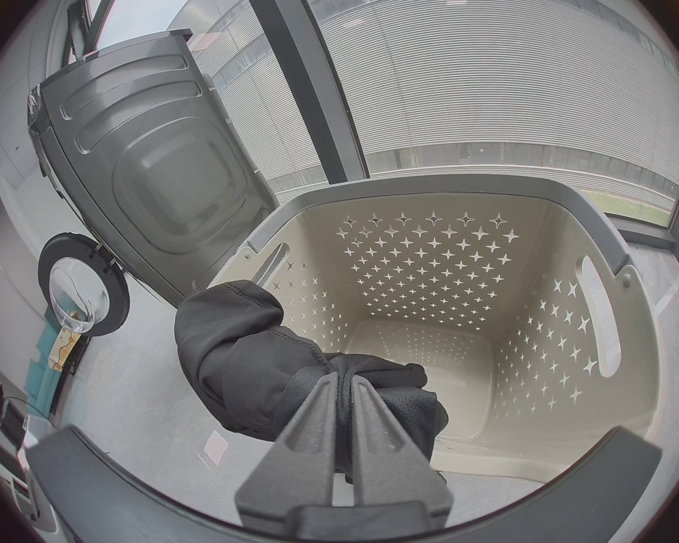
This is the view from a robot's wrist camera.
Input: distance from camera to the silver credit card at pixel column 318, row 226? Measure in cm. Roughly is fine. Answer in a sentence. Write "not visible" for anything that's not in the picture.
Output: not visible
